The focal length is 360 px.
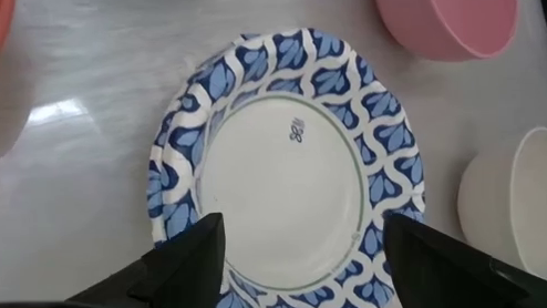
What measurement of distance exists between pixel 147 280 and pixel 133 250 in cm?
17.3

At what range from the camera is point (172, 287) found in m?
0.065

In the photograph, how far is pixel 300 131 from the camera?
26.6 centimetres

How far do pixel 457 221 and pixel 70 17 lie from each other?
410mm

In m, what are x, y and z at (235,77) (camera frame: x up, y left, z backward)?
(0.044, 0.022, -0.207)

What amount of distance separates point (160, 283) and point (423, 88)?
39.2 cm

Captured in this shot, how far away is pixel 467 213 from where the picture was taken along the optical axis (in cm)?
34.8

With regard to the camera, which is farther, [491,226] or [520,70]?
[520,70]

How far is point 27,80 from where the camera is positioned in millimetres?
200

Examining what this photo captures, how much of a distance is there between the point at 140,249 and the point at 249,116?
0.111m

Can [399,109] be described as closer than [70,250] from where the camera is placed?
No

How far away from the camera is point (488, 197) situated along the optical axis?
32.7 centimetres

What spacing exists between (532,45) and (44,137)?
2.106 feet

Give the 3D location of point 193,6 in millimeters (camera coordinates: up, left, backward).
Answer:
(106, 58, -262)

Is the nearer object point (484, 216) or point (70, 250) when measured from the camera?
point (70, 250)

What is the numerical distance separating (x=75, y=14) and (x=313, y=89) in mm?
156

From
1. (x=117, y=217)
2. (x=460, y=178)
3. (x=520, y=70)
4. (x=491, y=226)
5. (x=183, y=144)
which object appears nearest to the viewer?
(x=183, y=144)

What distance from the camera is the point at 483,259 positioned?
0.073 metres

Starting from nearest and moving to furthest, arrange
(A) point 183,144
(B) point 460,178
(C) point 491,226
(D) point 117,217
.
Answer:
1. (A) point 183,144
2. (D) point 117,217
3. (C) point 491,226
4. (B) point 460,178

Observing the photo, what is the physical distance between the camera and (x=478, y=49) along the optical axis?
34.1 centimetres

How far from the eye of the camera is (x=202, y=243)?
83mm

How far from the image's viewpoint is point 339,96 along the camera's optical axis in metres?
0.256

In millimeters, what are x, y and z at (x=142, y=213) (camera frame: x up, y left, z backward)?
(-38, 84, -227)
